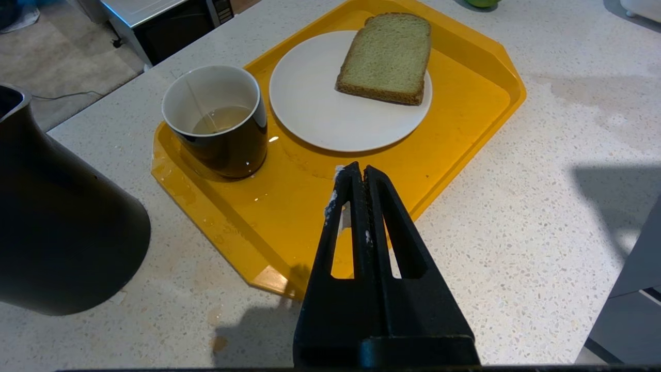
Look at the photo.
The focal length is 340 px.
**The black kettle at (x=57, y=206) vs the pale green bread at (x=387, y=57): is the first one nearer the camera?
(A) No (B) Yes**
B

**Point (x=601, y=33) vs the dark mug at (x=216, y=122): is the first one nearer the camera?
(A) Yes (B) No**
B

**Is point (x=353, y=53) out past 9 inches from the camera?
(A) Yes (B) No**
A

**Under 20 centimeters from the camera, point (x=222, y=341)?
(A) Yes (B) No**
B

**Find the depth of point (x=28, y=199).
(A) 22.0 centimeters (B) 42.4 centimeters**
A

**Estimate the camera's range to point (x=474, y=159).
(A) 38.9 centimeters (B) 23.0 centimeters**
A

